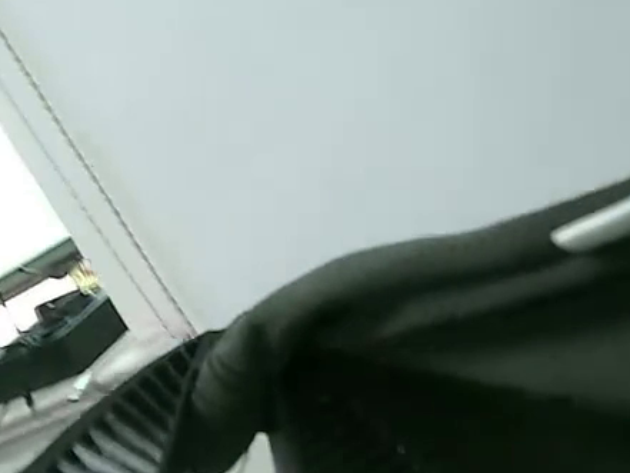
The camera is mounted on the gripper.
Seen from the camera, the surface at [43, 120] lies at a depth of 59.5 centimeters.
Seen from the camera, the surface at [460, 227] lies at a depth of 54.4 centimeters.
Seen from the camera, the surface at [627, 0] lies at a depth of 46.8 centimeters.
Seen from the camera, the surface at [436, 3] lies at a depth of 49.6 centimeters.
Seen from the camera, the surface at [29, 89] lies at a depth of 58.7 centimeters.
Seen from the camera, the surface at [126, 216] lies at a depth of 61.7 centimeters.
